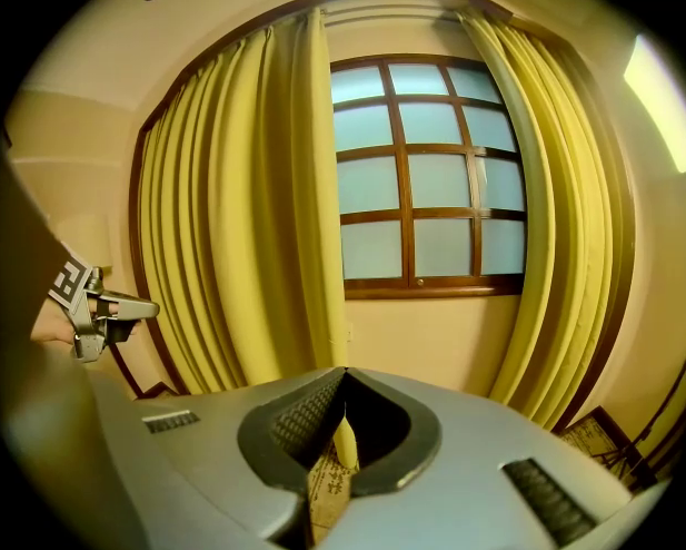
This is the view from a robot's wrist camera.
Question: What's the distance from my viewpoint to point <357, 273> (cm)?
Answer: 68.7 centimetres

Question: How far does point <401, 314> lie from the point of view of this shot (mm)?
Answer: 664 millimetres

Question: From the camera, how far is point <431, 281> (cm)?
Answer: 61.4 centimetres

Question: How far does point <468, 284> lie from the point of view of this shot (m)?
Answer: 0.578 metres

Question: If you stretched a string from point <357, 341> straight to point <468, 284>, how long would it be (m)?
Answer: 0.536 metres

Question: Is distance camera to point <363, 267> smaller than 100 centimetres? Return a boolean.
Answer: true

